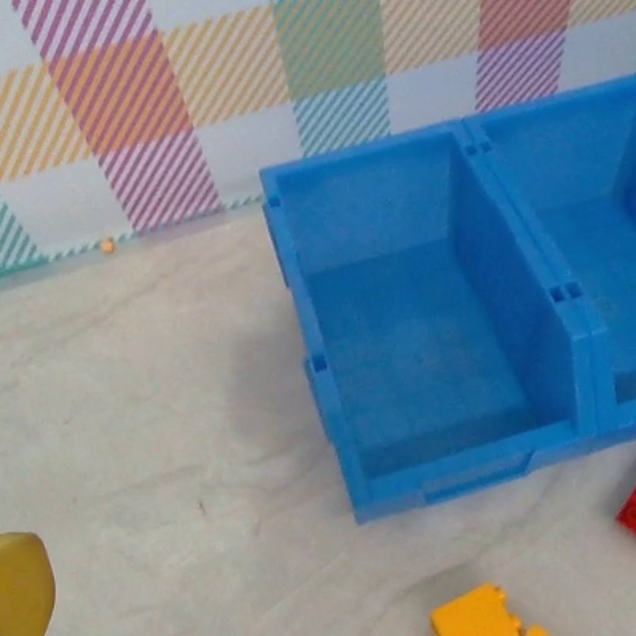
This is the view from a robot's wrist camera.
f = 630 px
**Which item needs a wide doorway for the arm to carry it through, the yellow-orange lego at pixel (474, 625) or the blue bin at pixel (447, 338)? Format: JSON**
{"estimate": "the blue bin"}

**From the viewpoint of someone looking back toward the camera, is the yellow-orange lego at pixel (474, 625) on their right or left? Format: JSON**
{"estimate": "left"}

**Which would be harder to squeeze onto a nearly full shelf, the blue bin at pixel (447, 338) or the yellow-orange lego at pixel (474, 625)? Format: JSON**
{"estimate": "the blue bin"}

